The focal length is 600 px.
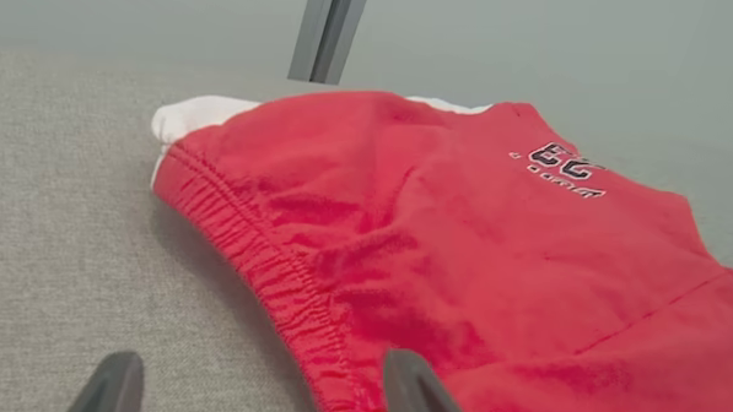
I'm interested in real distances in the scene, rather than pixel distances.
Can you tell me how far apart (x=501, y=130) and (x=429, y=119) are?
56 mm

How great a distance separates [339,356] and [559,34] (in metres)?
0.751

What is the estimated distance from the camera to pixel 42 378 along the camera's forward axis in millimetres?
138

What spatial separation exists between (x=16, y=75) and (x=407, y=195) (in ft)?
0.646

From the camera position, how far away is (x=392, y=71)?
778 mm

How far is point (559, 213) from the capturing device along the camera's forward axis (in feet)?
0.941

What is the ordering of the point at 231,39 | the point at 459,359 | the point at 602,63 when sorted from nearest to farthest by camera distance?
the point at 459,359 → the point at 231,39 → the point at 602,63

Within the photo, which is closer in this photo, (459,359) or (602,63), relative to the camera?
(459,359)

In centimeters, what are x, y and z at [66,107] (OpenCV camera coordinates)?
(-13.3, -4.5, 26.5)

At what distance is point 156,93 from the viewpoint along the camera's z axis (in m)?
0.307

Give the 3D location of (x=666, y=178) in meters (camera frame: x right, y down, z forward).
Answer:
(0.193, -0.015, 0.433)

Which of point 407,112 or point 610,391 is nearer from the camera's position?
point 610,391

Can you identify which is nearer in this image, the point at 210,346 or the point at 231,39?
the point at 210,346

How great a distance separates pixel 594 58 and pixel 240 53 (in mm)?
472

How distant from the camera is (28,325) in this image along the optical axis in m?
0.151

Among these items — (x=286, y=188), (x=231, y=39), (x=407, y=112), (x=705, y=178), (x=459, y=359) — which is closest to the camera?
(x=459, y=359)

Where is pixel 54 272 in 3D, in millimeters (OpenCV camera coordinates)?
(-94, 19, 171)

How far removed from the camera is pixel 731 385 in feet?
0.758

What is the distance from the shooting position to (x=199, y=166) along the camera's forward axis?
0.192 m

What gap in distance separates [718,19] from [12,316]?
98.0 centimetres

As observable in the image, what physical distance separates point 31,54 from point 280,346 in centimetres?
23.3

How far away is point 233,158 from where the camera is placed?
0.657 ft

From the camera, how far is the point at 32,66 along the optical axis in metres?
0.295
